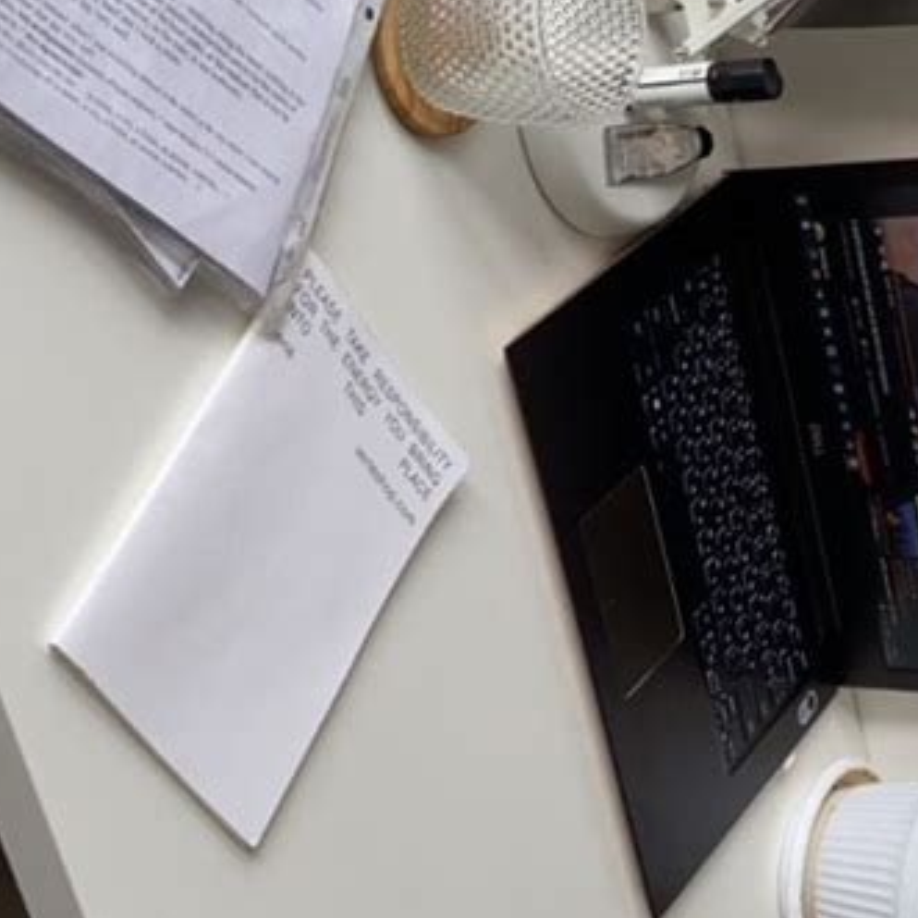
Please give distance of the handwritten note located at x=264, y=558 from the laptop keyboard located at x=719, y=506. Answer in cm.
39.2 cm
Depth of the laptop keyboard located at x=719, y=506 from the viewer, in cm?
170.5 cm
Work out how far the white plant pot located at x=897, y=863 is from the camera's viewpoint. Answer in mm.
1711 mm
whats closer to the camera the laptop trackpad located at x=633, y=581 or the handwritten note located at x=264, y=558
the handwritten note
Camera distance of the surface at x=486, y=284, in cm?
153.5 cm
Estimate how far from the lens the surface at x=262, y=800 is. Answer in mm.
1360 mm
